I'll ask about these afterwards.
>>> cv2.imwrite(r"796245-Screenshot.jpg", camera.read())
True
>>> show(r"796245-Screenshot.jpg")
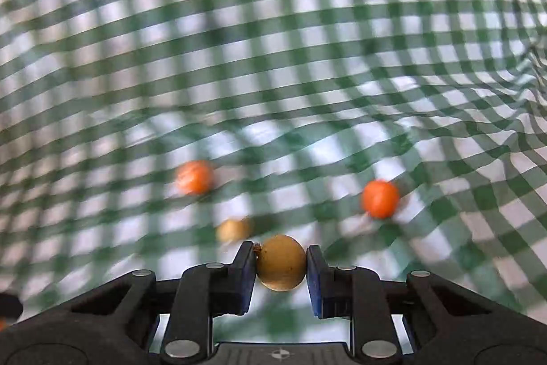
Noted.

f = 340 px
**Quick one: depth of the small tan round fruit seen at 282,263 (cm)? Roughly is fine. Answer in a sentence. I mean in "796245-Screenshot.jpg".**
I'd estimate 12cm.

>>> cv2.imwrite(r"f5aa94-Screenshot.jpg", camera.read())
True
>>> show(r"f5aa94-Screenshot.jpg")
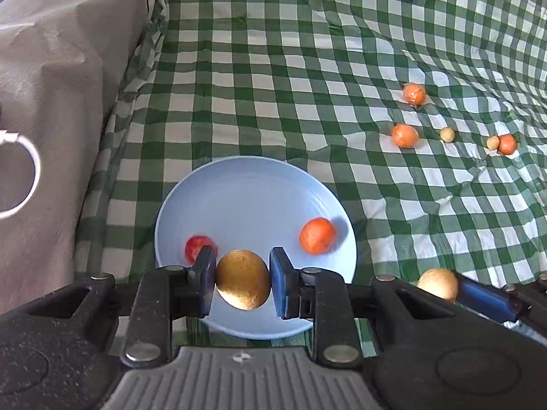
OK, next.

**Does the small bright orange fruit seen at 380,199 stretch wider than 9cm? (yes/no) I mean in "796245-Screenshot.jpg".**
no

